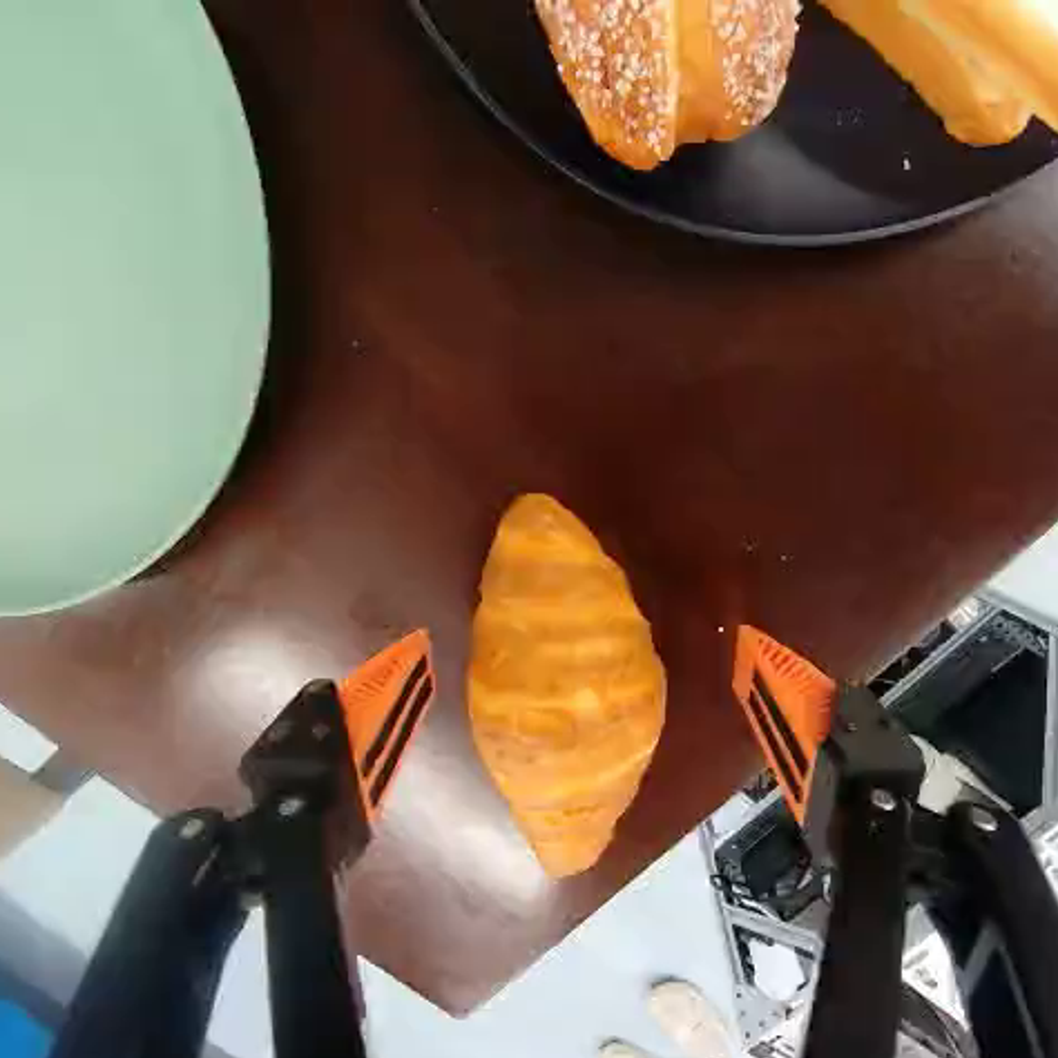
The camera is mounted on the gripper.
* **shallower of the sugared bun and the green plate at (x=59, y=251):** the sugared bun
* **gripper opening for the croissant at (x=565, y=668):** 67 mm
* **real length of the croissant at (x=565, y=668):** 127 mm
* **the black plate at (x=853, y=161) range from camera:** 160 mm
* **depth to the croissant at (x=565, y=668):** 165 mm
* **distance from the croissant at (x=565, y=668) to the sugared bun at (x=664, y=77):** 153 mm
